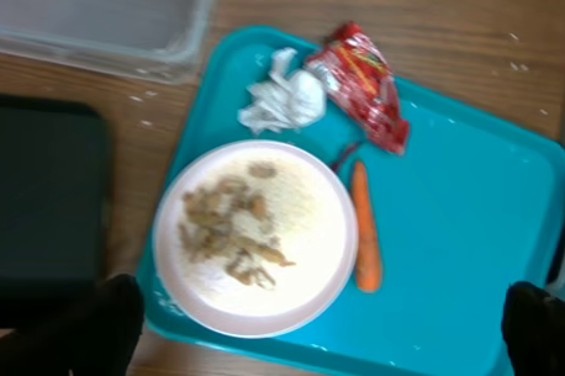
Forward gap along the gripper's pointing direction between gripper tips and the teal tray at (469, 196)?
30.1 cm in the pointing direction.

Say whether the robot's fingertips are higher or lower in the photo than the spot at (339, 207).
In the photo, the robot's fingertips appear lower than the spot at (339, 207).

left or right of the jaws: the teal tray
Right, I think.

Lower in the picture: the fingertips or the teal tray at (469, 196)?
In the picture, the fingertips appear lower than the teal tray at (469, 196).

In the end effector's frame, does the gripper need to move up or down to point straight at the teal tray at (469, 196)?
Move down.

